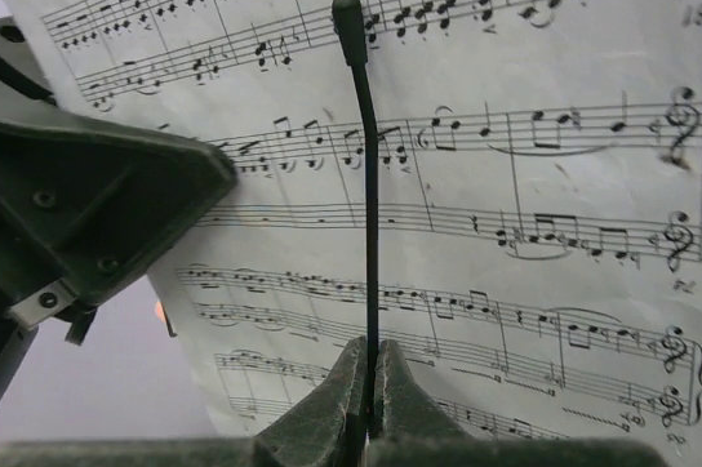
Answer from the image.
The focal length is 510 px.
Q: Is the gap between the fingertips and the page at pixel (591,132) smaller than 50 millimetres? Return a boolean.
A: False
